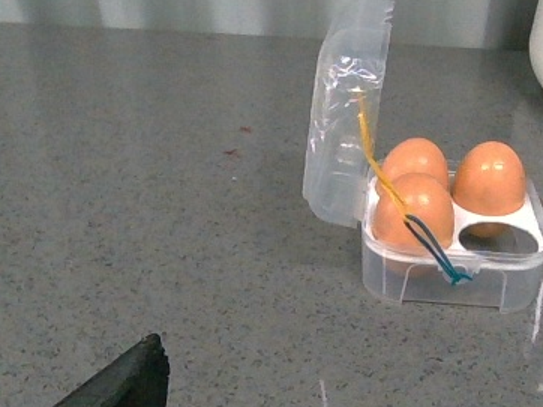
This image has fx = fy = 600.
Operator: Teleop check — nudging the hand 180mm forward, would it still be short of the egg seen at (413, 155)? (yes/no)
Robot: yes
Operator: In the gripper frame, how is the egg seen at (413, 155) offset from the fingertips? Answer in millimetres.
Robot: 22mm to the right, 62mm down, 234mm forward
